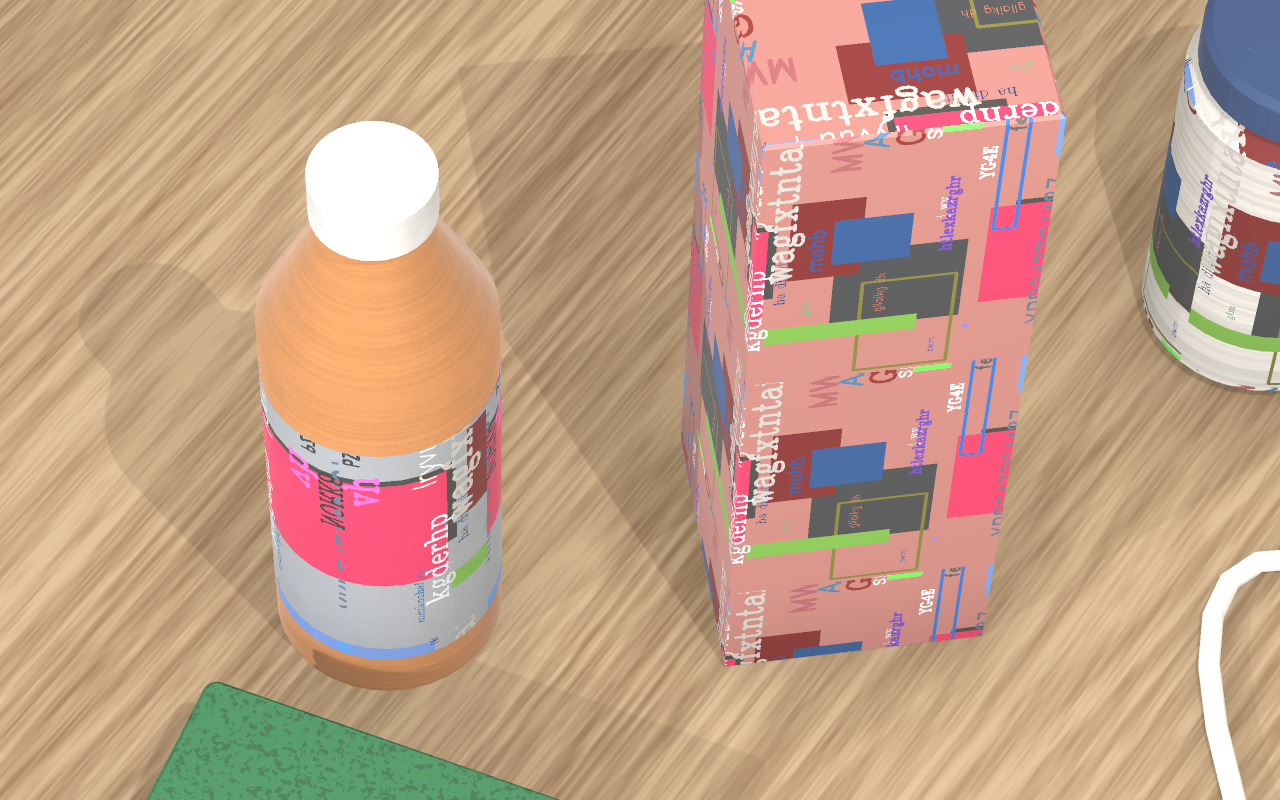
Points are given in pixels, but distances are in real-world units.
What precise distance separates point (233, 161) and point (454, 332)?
0.707 feet

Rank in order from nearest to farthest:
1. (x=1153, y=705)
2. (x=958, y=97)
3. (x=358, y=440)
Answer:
(x=958, y=97), (x=358, y=440), (x=1153, y=705)

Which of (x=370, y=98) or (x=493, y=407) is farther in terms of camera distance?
(x=370, y=98)

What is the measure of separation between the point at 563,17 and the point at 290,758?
10.49 inches

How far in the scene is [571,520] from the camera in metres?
1.161

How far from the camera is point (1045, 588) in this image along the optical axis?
1152 mm

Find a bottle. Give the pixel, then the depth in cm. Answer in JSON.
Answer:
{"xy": [382, 420], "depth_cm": 103.2}

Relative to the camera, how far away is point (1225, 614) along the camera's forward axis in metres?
1.146

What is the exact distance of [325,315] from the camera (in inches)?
40.15

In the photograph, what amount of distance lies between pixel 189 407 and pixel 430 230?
0.621ft

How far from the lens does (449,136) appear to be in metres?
1.233

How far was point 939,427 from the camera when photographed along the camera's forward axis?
106.1 centimetres

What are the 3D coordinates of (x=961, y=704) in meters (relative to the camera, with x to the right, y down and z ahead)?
(0.082, 0.077, 1.132)

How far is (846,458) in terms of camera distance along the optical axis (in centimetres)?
106.6

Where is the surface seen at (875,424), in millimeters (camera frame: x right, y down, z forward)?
(56, 6, 1056)

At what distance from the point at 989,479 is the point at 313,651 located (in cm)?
17.9

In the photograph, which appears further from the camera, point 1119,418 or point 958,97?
point 1119,418

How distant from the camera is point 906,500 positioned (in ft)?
3.559
